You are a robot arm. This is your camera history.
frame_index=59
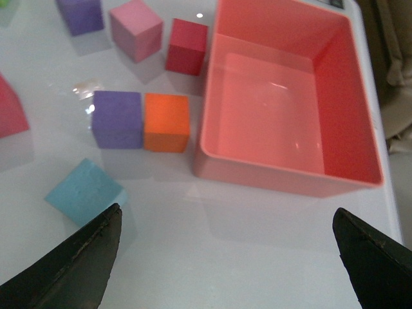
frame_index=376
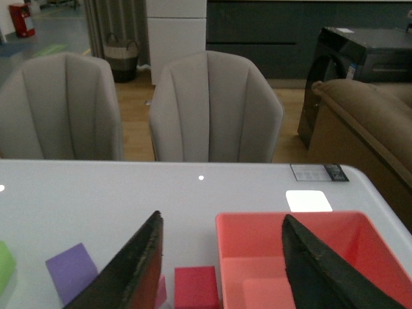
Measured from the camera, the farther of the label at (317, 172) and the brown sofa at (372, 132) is the brown sofa.
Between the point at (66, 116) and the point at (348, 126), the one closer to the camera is the point at (66, 116).
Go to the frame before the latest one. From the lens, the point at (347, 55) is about forty-four centimetres away.
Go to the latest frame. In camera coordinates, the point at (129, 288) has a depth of six centimetres.
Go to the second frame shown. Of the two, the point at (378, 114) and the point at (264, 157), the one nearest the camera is the point at (264, 157).
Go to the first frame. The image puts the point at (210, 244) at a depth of thirty-five centimetres.
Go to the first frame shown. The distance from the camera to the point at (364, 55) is sixty centimetres.
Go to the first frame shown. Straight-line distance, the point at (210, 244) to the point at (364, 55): fifty-eight centimetres.
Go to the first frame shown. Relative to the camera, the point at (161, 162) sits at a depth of thirty-eight centimetres.
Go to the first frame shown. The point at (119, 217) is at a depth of ten centimetres.
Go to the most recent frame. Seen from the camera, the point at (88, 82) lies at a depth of ninety-eight centimetres.
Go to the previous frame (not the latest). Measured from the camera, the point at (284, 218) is thirty-nine centimetres away.
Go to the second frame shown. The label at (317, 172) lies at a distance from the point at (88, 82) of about seventy-eight centimetres.
